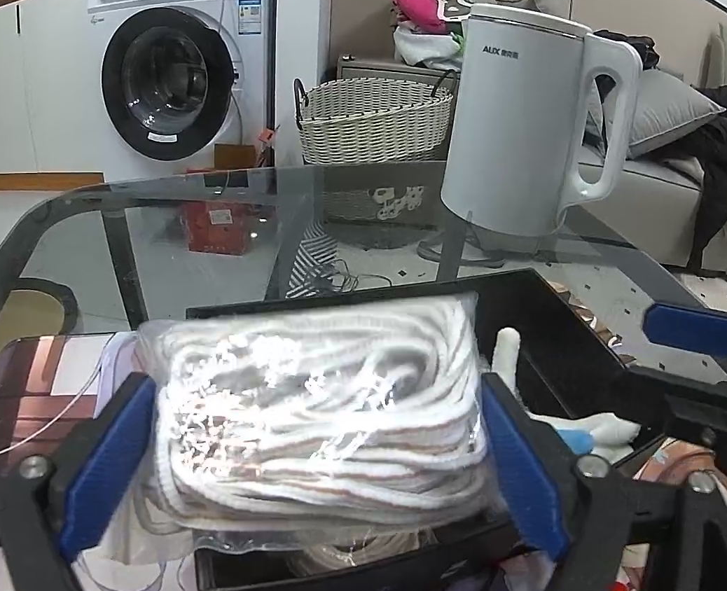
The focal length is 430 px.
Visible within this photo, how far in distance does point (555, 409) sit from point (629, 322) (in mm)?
182

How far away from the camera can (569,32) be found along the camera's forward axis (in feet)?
1.002

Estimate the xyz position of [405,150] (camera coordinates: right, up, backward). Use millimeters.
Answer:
(110, 361, -1038)

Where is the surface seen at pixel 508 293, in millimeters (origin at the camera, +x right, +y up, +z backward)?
(77, 0, -220)

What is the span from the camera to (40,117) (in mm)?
1199

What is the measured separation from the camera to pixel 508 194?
16.01 inches

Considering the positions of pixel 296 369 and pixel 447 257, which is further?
pixel 447 257

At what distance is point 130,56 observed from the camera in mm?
1020

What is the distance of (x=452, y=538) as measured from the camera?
104mm

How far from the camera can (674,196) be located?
1093mm

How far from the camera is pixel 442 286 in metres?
0.202

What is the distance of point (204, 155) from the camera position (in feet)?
4.014

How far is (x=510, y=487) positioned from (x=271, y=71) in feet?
4.269

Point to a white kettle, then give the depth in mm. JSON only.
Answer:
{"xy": [528, 123], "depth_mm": 361}

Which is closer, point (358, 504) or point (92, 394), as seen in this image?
point (358, 504)

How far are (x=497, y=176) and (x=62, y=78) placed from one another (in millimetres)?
1535

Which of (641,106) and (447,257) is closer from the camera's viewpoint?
(447,257)

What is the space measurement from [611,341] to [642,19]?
6.567 ft
